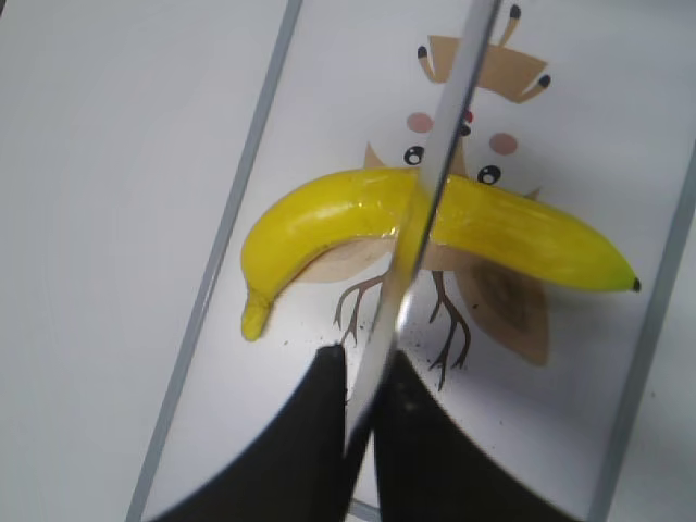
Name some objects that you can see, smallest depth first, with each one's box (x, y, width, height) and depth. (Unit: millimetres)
- yellow banana: [241, 167, 398, 173]; 237 mm
- white deer placemat: [148, 0, 548, 517]; 268 mm

